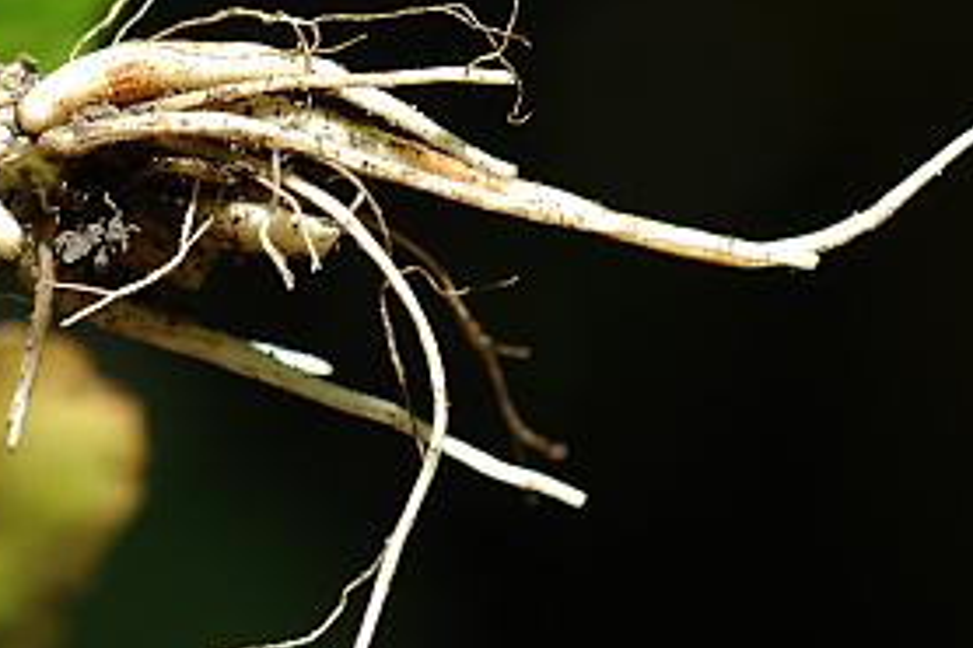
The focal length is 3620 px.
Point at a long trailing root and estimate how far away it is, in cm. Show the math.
Pixel: (313, 390)
Opposite edges: (110, 306), (586, 499)
Apparent size = sqrt((586 - 110)**2 + (499 - 306)**2) = 514 px
True size ~ 2.7 cm
Depth = focal length * true size / apparent size = 3620 * 2.7 / 514 = 19.0 cm
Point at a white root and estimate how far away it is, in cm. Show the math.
Pixel: (425, 180)
Opposite edges: (54, 131), (817, 257)
Apparent size = sqrt((817 - 54)**2 + (257 - 131)**2) = 773 px
True size ~ 4.1 cm
Depth = focal length * true size / apparent size = 3620 * 4.1 / 773 = 19.2 cm
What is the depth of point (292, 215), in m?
0.189
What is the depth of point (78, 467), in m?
0.241
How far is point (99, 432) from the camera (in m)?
0.242
